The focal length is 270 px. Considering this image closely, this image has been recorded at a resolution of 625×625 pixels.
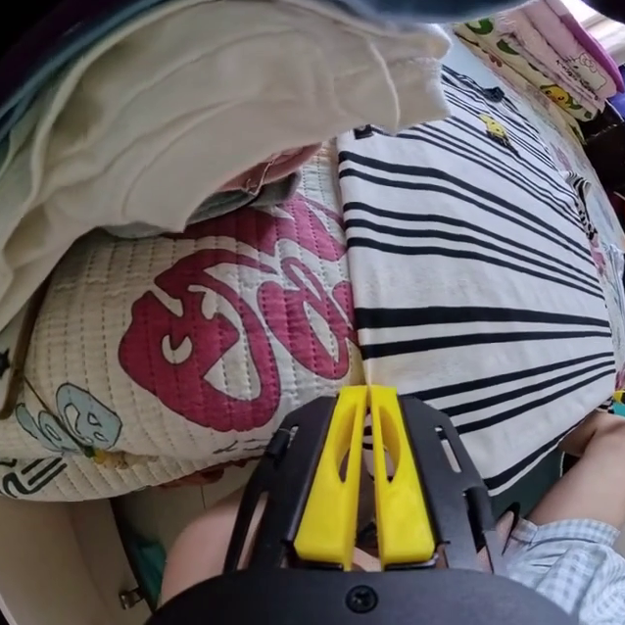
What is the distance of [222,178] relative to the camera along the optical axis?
7.6 cm

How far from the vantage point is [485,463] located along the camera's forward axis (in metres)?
0.193

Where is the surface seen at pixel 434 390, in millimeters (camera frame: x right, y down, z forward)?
(102, 63, 208)

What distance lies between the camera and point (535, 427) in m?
0.227

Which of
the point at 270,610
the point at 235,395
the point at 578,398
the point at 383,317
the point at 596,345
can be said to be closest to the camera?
the point at 270,610

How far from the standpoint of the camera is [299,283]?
20.7 centimetres

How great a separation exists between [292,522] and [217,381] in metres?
0.130

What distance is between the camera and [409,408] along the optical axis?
0.311 feet

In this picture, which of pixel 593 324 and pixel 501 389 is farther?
pixel 593 324

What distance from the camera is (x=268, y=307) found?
0.195 m

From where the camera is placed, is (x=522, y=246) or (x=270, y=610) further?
(x=522, y=246)

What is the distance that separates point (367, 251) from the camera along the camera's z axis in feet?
0.758

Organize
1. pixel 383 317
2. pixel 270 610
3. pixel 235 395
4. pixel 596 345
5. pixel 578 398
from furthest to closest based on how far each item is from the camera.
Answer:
pixel 596 345 > pixel 578 398 > pixel 383 317 > pixel 235 395 > pixel 270 610

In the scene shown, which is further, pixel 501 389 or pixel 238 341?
pixel 501 389

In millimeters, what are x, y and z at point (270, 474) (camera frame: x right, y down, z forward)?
(-14, 47, 73)

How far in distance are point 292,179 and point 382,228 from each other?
9.1 cm

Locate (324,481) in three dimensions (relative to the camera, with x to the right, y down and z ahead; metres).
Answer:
(0.002, 0.048, 0.069)

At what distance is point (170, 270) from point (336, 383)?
0.474ft

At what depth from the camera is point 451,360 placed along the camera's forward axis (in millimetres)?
220

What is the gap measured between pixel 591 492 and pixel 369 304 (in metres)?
0.663

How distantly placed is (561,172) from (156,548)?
1.511m

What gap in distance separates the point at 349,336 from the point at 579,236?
642 millimetres

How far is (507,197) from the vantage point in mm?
341
